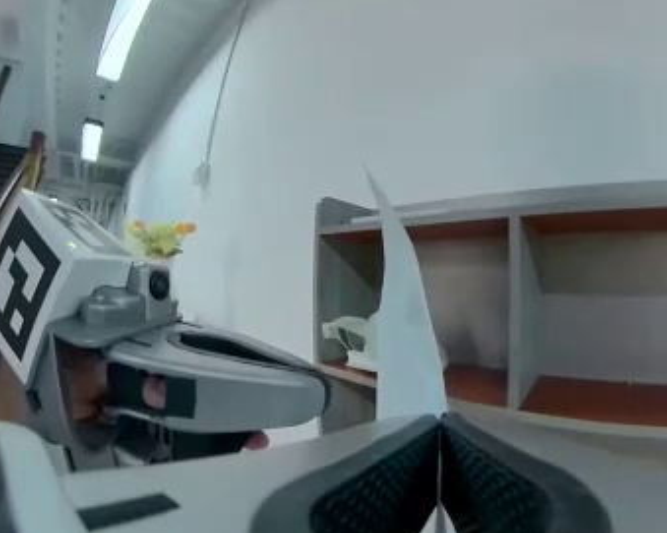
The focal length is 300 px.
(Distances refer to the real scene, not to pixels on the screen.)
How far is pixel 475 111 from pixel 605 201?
32.1 centimetres

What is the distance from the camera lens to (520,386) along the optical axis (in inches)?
9.90

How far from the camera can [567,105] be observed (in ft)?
1.03

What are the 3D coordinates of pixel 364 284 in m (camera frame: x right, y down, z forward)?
(0.056, 0.032, 0.549)

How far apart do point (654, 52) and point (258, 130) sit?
1075 mm

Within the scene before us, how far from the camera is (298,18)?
956 mm

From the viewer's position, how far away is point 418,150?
1.706ft

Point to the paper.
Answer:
(404, 337)

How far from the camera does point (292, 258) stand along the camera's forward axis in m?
0.80

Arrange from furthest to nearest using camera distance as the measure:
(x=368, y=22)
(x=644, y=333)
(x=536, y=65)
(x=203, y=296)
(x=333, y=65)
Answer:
(x=203, y=296), (x=333, y=65), (x=368, y=22), (x=536, y=65), (x=644, y=333)

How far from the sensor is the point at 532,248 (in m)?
0.29

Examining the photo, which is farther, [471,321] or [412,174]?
[412,174]

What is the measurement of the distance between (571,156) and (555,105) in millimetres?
92

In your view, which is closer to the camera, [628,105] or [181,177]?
[628,105]

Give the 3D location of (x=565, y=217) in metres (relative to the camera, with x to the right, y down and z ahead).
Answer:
(0.229, -0.054, 0.236)

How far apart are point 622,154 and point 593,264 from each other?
164 millimetres

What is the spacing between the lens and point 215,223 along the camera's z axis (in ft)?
4.02

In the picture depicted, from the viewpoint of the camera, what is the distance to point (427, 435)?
92 millimetres
